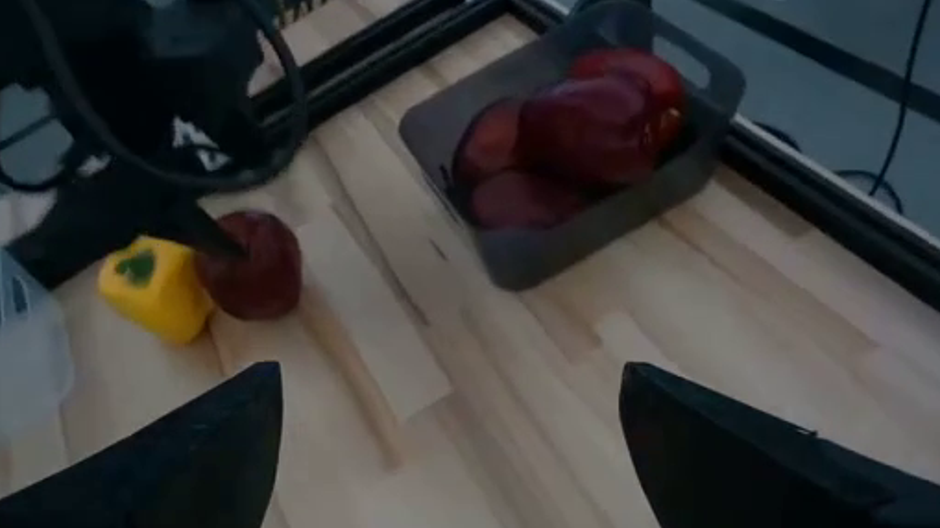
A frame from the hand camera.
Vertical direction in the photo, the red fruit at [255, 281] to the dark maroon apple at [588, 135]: up.
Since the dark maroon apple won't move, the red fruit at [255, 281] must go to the right in the image to meet it.
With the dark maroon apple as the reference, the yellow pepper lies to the left in the picture.
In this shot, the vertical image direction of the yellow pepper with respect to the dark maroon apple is down.
